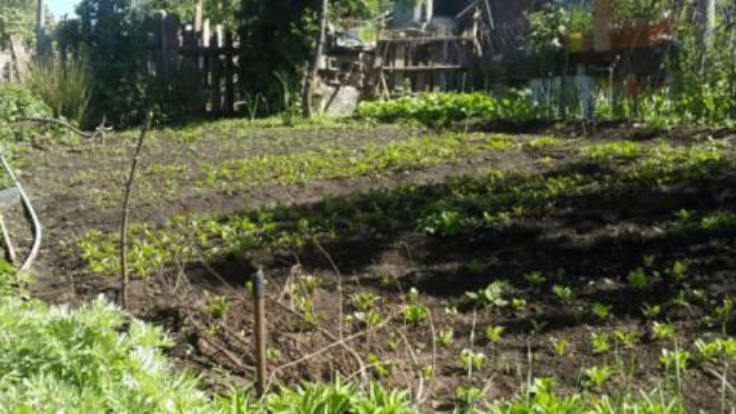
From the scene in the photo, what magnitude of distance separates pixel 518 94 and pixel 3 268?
911 centimetres

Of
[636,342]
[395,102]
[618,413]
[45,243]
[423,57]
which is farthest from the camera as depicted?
[423,57]

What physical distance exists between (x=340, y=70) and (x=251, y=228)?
11.2m

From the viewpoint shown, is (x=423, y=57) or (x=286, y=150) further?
(x=423, y=57)

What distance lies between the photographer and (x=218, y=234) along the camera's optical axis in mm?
5125

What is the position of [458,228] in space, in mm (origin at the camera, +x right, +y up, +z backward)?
(552, -132, -4795)

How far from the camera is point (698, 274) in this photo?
148 inches

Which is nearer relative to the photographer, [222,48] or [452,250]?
[452,250]

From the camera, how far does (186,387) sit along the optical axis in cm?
217

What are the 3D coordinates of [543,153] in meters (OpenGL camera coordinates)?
(1.61, 0.49, -7.27)

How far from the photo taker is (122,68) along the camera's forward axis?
14904 millimetres

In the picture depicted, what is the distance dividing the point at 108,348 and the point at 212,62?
13.7 m

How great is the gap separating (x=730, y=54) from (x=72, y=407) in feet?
29.3

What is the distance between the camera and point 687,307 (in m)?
3.40

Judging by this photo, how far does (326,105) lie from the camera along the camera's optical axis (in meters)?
15.1

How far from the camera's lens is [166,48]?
15207 millimetres

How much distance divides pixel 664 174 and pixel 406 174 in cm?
213

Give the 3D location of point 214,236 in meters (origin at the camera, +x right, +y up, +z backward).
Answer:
(-1.02, -0.19, -5.11)

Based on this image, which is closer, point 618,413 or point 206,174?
point 618,413

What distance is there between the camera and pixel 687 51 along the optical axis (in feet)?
31.3

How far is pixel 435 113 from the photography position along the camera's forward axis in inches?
455

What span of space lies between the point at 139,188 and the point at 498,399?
4.88 meters

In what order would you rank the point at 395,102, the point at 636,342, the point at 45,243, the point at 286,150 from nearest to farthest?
the point at 636,342 → the point at 45,243 → the point at 286,150 → the point at 395,102
